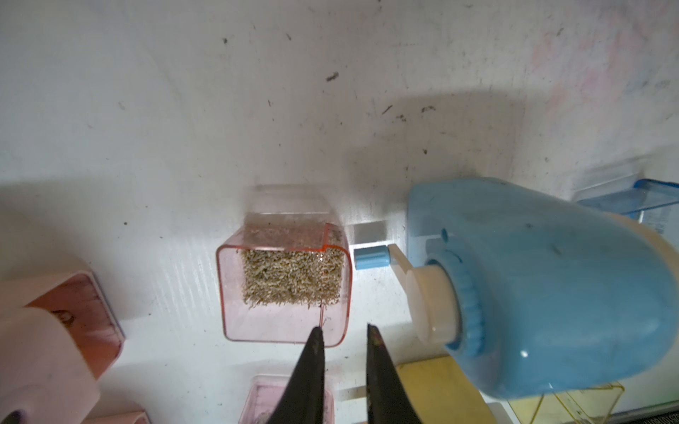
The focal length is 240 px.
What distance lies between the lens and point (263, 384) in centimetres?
16.4

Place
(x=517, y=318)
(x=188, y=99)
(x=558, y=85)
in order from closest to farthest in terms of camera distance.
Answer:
(x=517, y=318), (x=188, y=99), (x=558, y=85)

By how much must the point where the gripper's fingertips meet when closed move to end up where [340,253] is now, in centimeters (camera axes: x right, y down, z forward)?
(-0.2, -2.7, 4.0)

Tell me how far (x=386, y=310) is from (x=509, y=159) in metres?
0.12

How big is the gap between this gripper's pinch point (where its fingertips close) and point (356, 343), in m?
0.08

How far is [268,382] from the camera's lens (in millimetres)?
164

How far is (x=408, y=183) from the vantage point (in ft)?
0.45

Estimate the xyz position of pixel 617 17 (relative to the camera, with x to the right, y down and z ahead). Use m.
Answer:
(0.148, -0.096, 0.127)

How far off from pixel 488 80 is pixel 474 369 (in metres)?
0.13

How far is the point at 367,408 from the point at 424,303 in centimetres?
3.8

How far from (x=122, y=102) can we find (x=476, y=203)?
0.529 feet

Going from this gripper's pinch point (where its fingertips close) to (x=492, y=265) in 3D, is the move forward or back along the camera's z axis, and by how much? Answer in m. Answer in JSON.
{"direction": "back", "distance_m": 0.022}

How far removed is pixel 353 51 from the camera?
4.52 inches

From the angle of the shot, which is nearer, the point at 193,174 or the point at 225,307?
the point at 193,174

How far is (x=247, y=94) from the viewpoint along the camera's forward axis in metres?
0.11

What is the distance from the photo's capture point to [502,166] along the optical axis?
0.465 feet

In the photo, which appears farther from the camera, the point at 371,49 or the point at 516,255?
the point at 371,49

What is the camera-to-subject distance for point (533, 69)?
128 millimetres

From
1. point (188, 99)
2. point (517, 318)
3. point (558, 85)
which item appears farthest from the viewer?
point (558, 85)

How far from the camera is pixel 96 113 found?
0.351 ft

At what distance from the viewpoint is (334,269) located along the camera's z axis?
0.14 metres

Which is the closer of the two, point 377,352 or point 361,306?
point 377,352

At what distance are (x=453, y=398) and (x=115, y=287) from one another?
20.9cm

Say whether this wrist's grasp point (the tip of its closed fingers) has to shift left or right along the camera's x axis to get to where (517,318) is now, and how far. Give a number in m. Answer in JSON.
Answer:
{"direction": "right", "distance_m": 0.049}

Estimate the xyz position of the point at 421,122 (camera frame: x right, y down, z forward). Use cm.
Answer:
(4.2, -4.4, 12.8)

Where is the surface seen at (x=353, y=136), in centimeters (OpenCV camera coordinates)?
(0.6, -3.6, 12.6)

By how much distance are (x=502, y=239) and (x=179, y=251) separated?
0.15 metres
